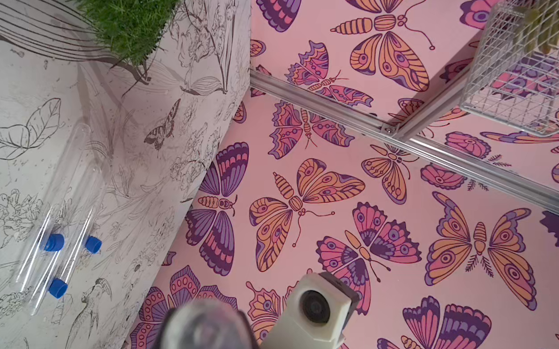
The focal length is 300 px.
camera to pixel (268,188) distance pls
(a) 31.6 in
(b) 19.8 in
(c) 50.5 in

a

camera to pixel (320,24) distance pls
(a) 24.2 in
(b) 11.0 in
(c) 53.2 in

a

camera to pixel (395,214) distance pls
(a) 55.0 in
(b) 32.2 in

b

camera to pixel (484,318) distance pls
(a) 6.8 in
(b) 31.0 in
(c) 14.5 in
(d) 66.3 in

b

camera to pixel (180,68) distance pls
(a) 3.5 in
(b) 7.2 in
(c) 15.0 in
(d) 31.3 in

c

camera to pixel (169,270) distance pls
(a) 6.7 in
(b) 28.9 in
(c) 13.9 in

b

